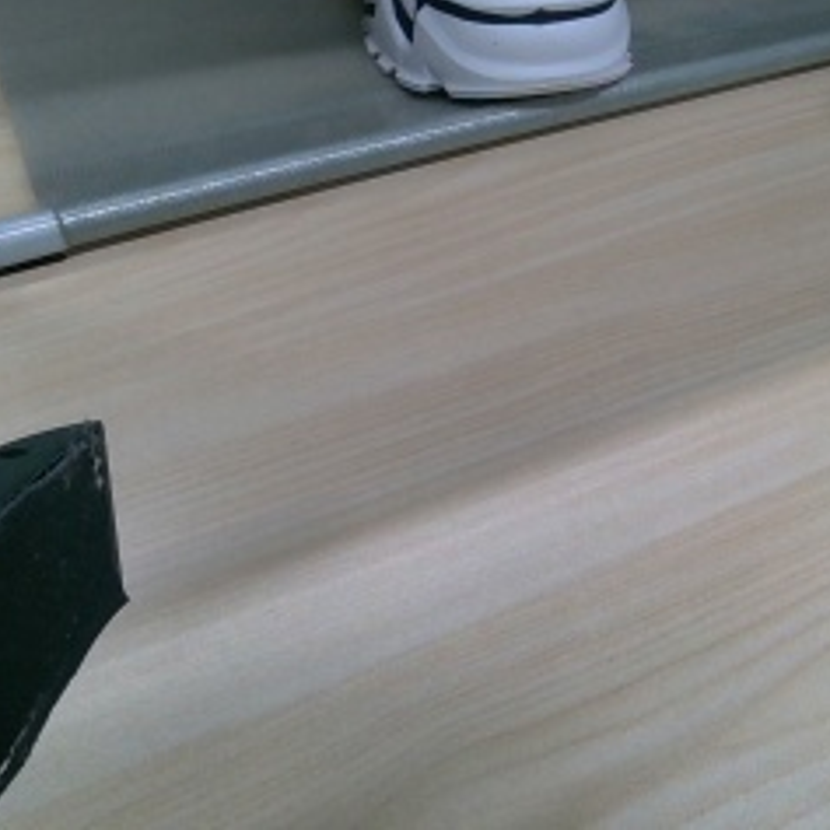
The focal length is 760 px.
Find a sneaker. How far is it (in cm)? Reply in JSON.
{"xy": [471, 43], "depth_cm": 22.2}
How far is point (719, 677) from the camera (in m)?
0.15
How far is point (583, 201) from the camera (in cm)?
22.6
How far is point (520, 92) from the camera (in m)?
0.23
